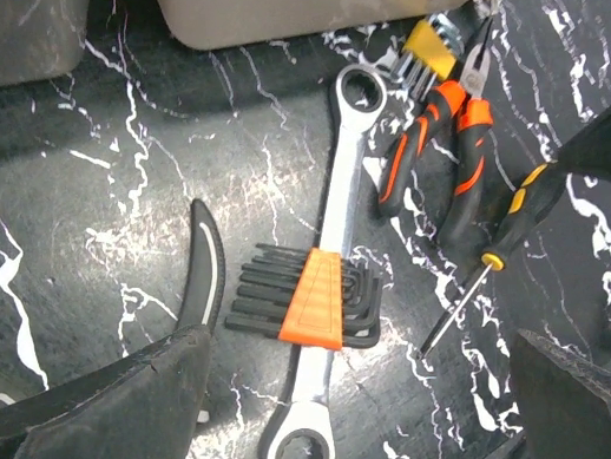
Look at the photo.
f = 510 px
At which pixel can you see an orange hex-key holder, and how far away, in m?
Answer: (314, 299), 0.26m
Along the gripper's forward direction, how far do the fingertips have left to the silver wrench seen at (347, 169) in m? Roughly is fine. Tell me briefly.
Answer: 0.14m in the pointing direction.
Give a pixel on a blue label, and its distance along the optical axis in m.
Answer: I can't find the blue label in this picture.
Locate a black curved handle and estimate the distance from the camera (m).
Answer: (204, 264), 0.25m
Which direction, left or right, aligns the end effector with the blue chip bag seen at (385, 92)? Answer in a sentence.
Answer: I can't answer that: there isn't a blue chip bag in the photo.
